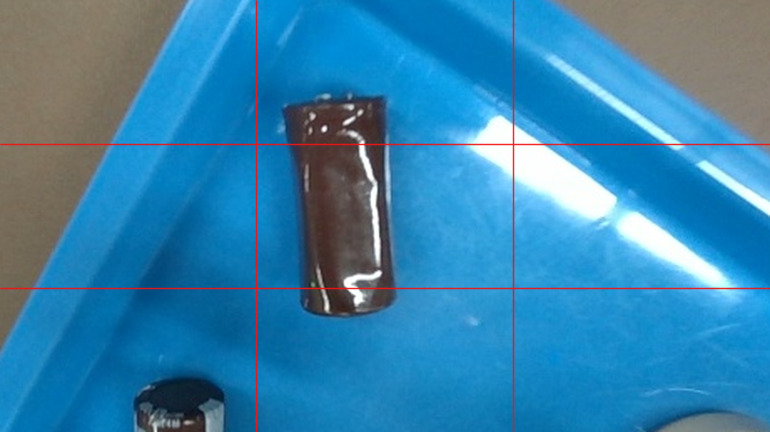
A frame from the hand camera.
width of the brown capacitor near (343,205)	2.4 cm
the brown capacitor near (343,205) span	6.1 cm
